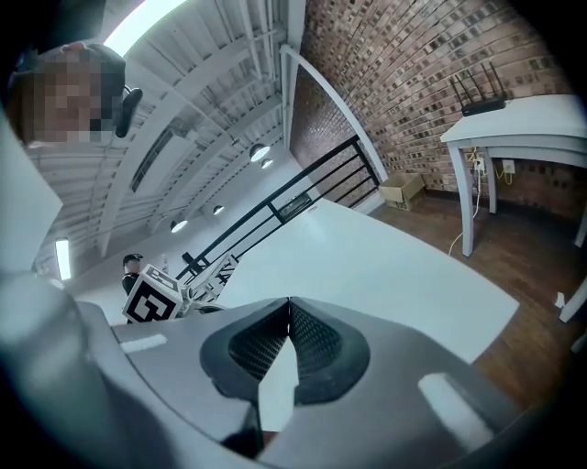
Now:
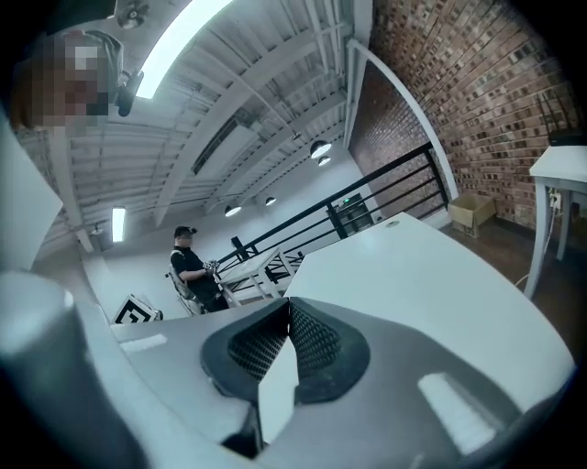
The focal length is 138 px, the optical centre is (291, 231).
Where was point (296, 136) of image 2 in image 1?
[234, 141]
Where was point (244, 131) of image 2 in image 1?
[180, 141]
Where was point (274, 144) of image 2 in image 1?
[214, 151]
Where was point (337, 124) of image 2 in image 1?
[276, 126]
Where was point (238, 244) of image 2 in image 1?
[190, 259]
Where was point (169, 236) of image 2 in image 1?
[117, 265]
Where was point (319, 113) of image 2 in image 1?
[257, 117]
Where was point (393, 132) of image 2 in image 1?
[325, 130]
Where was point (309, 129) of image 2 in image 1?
[248, 134]
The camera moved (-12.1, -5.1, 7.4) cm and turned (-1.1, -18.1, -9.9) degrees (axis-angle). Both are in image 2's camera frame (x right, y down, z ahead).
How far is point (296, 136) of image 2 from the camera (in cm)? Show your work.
Match in image 1: (234, 141)
Lens distortion: too large to triangulate
Estimated depth ≈ 251.1 cm
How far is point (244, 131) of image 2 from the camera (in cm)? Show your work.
Match in image 1: (180, 141)
Lens distortion: too large to triangulate
Estimated depth ≈ 186.9 cm
